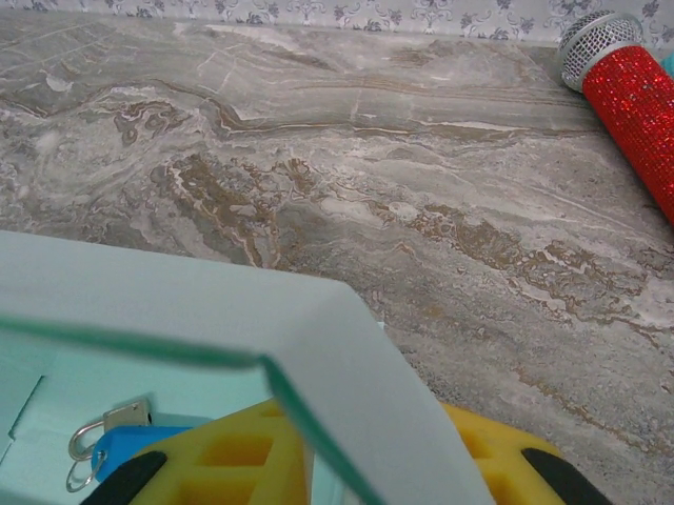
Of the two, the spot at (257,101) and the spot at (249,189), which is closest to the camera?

The spot at (249,189) is closer.

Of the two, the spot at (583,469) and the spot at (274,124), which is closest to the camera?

The spot at (583,469) is closer.

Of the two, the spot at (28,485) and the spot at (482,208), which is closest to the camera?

The spot at (28,485) is closer.

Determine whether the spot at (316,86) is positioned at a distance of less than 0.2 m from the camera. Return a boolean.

false

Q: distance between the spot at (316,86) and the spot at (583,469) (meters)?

About 0.282 m apart.

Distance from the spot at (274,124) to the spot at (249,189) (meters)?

Somewhere around 0.062 m.

